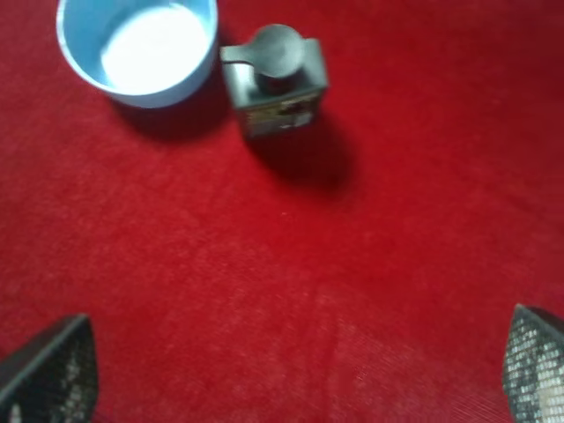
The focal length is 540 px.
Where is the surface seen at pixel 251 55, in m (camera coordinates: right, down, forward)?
(-0.019, -0.089, 0.308)

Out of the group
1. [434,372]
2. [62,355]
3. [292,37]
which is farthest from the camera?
[434,372]

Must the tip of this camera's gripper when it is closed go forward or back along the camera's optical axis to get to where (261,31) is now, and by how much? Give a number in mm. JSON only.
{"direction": "forward", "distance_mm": 190}

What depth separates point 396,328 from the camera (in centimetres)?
42.5

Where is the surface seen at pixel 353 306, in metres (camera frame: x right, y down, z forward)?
(0.055, 0.075, 0.426)

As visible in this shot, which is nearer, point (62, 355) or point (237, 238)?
point (62, 355)

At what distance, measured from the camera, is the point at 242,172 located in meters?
0.437

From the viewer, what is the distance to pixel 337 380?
420 millimetres

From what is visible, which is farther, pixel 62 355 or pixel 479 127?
pixel 479 127

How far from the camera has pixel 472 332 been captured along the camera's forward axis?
1.397 feet

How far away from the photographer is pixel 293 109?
0.374 metres

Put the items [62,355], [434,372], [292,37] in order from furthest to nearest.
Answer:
[434,372]
[292,37]
[62,355]

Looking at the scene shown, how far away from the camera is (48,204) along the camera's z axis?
1.419ft

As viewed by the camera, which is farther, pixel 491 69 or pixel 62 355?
pixel 491 69

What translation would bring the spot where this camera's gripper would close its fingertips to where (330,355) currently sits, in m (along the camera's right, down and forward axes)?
(0.034, 0.083, 0.302)

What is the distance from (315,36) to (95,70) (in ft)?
0.588

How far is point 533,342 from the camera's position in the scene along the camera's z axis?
0.115 metres

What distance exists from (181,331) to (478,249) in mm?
245

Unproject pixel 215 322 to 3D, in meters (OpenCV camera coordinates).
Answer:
(-0.054, 0.087, 0.424)

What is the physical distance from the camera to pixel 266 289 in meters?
0.427

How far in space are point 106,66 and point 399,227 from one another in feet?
0.891

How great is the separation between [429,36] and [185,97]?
0.684 ft

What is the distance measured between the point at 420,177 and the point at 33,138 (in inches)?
12.40

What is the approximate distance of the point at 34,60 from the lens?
0.445 metres

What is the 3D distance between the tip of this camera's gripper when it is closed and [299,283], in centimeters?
30.9

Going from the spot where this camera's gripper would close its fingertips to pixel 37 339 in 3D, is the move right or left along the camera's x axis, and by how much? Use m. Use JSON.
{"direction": "left", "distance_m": 0.050}

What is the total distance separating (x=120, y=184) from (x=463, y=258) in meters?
0.282
